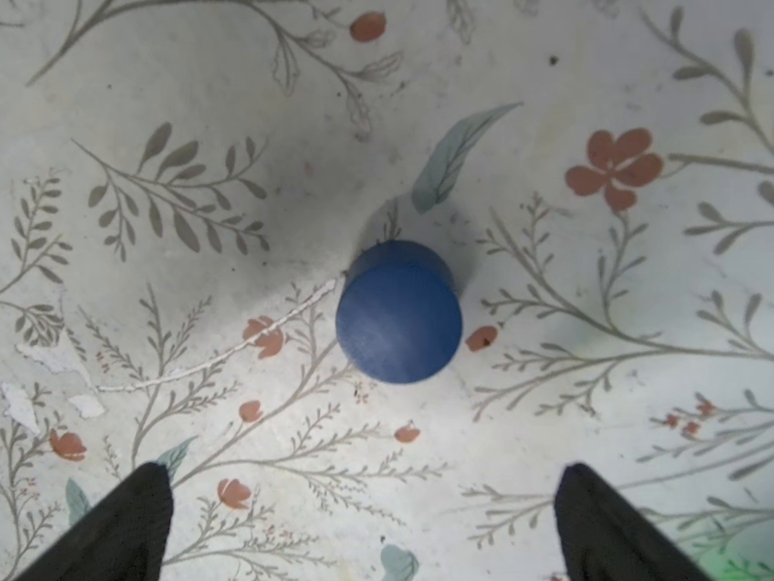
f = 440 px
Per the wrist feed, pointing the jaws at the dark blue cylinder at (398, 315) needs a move up.
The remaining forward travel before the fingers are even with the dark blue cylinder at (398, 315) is 22 mm.
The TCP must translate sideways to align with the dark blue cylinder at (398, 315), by 9 mm right.
